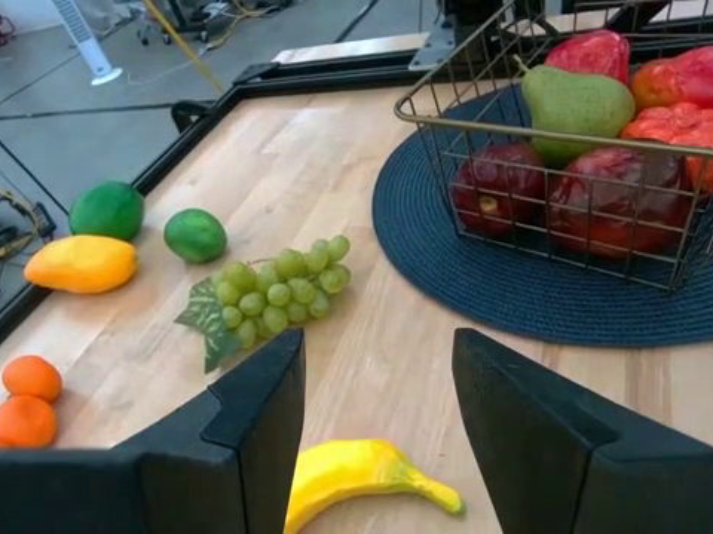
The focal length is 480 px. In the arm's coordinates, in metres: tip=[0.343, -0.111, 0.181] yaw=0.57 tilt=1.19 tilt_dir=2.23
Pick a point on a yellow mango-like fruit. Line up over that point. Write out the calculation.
Yellow mango-like fruit: at (82, 264)
Going straight down, the gripper lands: below the image
Gap right in the image ≈ -0.295 m
Gap up in the image ≈ 0.278 m
Image right, in the arm's axes = (cos(yaw), sin(yaw)) = (cos(0.57), sin(0.57)) = (0.842, 0.540)
Image up, in the arm's axes = (-sin(yaw), cos(yaw)) = (-0.540, 0.842)
Move = gap right * image right + gap up * image up = -0.295 * (0.842, 0.540) + 0.278 * (-0.540, 0.842) = (-0.399, 0.075) m
New position = tip + move = (0.343, -0.111) + (-0.399, 0.075) = (-0.056, -0.036) m
Distance to move = sqrt((-0.399)^2 + 0.075^2) = 0.406 m
Lined up before moving (within 0.02 m)? 0.406 >= 0.02, so no
